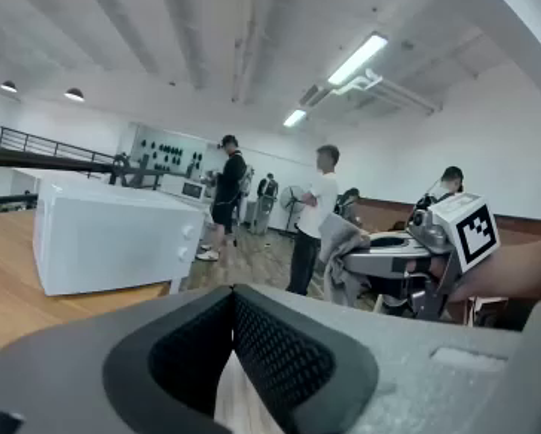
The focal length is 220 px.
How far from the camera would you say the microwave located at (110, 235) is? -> Maybe 48.3 centimeters.
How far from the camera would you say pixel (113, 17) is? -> Maybe 247.9 centimeters.
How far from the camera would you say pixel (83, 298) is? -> Maybe 45.9 centimeters.
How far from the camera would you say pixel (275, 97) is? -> Maybe 509.7 centimeters.
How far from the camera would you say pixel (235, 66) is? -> Maybe 383.3 centimeters.
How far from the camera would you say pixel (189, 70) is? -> Maybe 427.9 centimeters.
